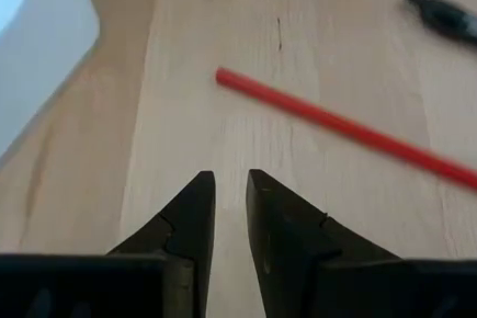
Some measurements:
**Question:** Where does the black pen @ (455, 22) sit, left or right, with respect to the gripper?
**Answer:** right

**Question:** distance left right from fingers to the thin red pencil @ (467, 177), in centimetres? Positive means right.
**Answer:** +10.4

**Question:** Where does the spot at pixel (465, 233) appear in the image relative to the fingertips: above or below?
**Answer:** below

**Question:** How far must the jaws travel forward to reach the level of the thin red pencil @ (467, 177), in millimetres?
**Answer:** 37

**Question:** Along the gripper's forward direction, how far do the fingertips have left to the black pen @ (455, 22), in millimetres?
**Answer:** 83

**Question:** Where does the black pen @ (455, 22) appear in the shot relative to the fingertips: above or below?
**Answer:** above

